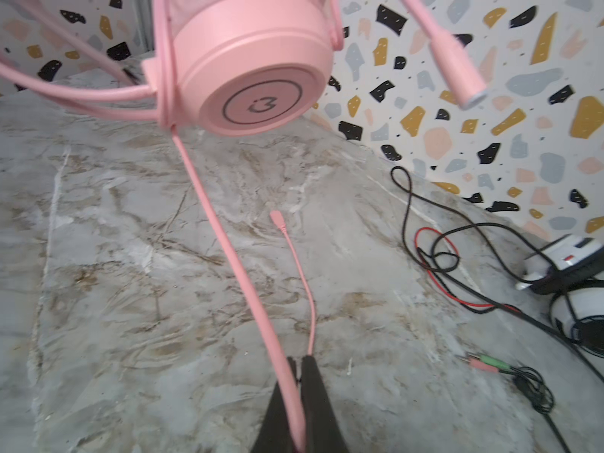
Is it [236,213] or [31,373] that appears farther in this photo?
[236,213]

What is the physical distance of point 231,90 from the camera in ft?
0.41

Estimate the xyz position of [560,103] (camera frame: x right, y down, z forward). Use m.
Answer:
(0.407, -0.182, 0.406)

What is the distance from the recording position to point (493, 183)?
51.5 centimetres

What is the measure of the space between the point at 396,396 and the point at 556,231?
508 millimetres

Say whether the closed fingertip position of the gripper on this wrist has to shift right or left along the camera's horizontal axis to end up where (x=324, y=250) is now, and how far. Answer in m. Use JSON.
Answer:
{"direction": "right", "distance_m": 0.033}

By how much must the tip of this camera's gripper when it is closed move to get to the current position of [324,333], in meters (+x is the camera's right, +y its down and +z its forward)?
(0.027, 0.063, 0.193)

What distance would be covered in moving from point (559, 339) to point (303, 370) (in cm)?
46.7

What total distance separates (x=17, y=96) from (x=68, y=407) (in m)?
0.46

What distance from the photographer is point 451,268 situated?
378 millimetres

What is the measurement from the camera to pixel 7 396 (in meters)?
0.20

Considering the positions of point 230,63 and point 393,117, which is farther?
point 393,117

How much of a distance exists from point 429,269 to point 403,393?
0.555ft

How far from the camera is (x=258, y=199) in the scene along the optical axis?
38.4 cm

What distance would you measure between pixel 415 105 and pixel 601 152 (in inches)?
11.72

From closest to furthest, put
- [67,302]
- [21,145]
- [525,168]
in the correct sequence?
[67,302]
[21,145]
[525,168]

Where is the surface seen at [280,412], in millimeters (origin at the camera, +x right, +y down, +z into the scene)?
(-6, 46, 68)

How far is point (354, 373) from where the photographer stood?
0.27 metres

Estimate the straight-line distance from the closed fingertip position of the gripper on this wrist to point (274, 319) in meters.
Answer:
0.20

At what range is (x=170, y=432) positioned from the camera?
8.25 inches

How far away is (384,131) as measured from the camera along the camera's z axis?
0.54 m

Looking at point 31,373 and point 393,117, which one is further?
point 393,117

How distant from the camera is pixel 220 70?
4.51 inches

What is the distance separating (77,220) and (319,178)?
0.34m

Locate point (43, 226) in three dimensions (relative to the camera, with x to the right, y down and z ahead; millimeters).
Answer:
(-292, 0, 283)

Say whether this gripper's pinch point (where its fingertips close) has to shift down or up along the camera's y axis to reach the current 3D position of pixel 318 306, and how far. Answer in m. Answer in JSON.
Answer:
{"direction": "down", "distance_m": 0.040}

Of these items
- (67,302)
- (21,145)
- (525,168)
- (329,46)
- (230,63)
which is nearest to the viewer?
(230,63)
